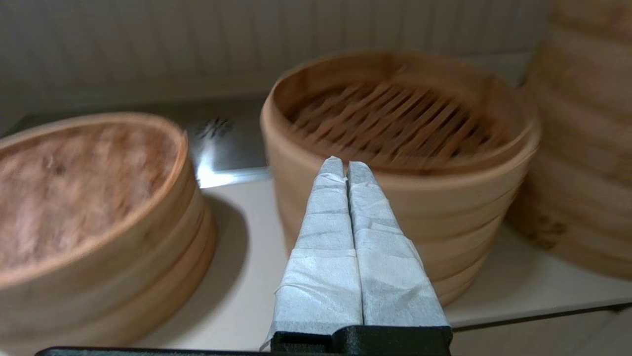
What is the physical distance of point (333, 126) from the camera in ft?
1.170

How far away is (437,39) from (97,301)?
2.861 ft

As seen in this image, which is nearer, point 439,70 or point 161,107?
point 439,70

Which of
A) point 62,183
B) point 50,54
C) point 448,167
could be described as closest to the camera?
point 448,167

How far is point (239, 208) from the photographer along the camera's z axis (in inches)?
19.80

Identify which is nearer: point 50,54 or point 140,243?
point 140,243

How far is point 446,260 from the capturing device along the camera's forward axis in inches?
11.75

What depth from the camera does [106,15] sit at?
0.683 meters

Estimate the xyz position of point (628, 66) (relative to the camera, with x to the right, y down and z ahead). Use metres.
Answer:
(0.270, -0.101, 0.273)

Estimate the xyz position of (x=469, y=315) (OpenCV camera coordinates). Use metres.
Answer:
(0.173, 0.149, 0.357)

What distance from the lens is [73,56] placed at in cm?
72.7

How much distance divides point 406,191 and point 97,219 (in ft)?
0.921

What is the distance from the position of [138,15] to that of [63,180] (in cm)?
52.5

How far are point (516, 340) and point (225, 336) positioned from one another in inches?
13.87

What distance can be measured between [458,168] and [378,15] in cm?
65.1

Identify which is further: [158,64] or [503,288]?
[158,64]

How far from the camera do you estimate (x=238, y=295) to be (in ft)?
1.285

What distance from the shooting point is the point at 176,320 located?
37.3cm

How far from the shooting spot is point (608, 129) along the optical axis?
0.302m

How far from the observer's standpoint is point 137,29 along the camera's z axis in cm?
70.8

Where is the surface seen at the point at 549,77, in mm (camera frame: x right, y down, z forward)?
(253, -115, 342)

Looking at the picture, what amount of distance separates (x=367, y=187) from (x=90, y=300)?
1.005 feet

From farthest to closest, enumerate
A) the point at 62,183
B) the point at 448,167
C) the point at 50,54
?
1. the point at 50,54
2. the point at 62,183
3. the point at 448,167
